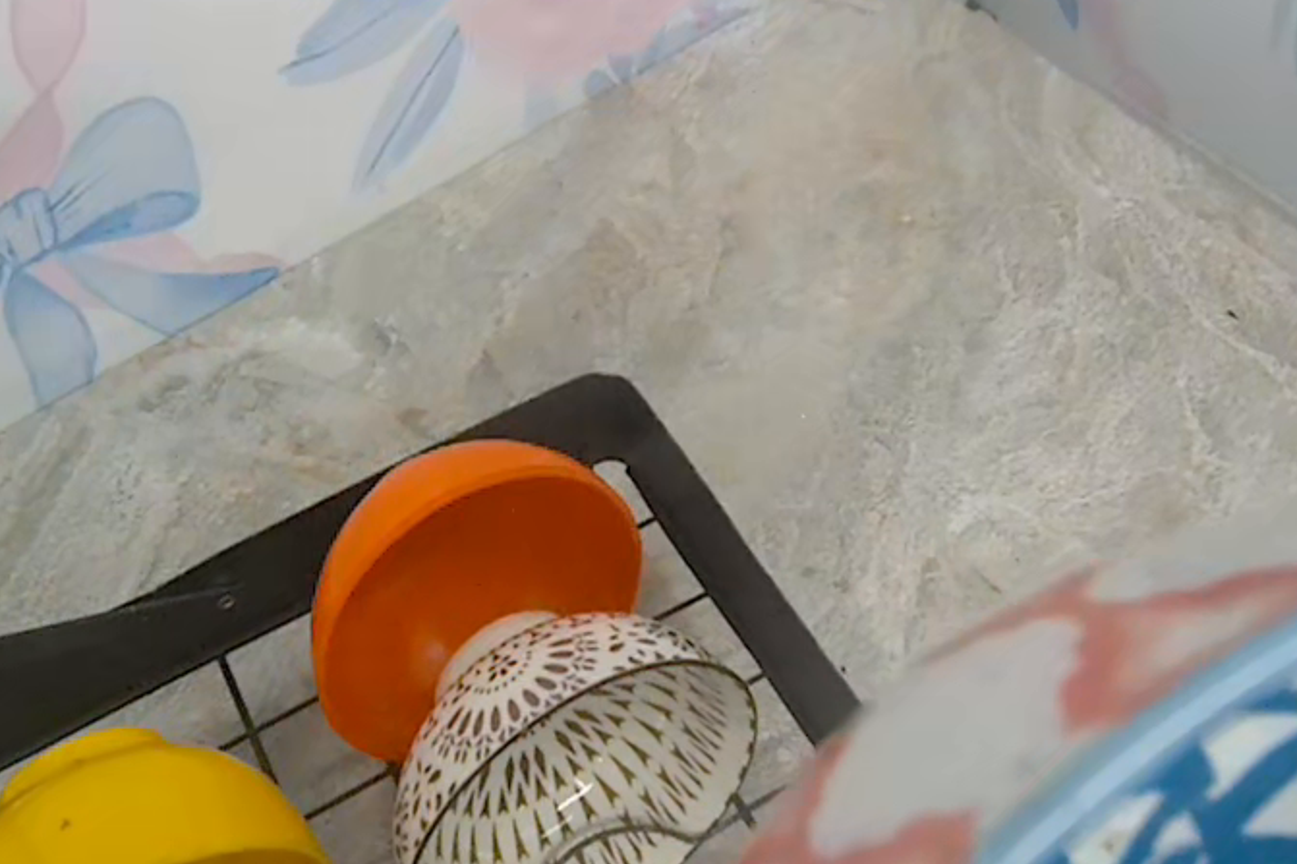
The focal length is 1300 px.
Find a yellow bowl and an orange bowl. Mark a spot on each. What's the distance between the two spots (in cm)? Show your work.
Yellow bowl: pixel (149, 845), depth ≈ 32.9 cm
Orange bowl: pixel (484, 530), depth ≈ 40.6 cm
Difference in the image plane ≈ 10.1 cm
Depth difference = 40.6 − 32.9 = 7.7 cm
Total distance = √(difference in the image plane² + depth difference²) = √(10.1² + 7.7²) = 12.7 cm
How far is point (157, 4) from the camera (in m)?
0.491
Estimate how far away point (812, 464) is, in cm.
52.2
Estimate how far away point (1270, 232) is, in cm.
58.6
